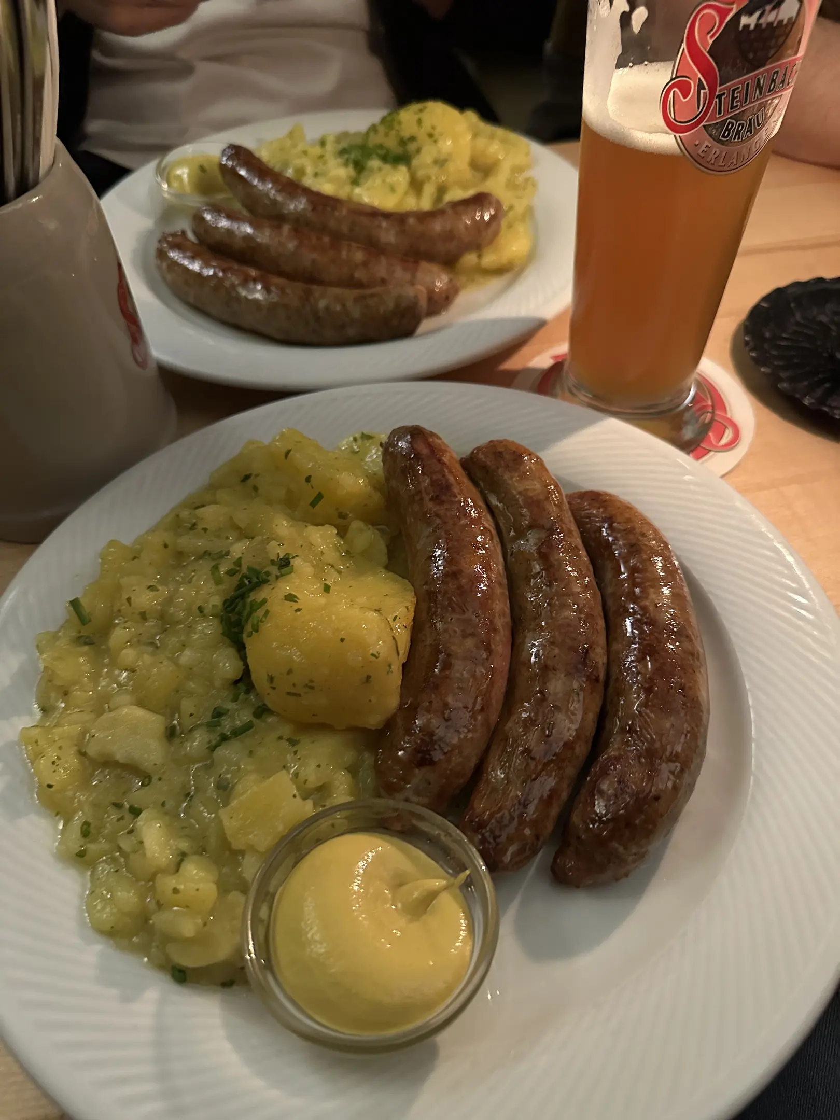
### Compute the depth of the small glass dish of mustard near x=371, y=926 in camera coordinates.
Its depth is about 11.8 in.

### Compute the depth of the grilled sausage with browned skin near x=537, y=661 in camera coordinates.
Its depth is about 14.1 in.

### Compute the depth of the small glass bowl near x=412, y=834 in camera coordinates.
Its depth is about 12.9 in.

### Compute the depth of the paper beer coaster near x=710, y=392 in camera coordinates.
Its depth is about 19.3 in.

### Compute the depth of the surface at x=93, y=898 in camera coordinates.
Its depth is about 12.9 in.

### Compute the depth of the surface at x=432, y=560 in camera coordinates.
Its depth is about 14.9 in.

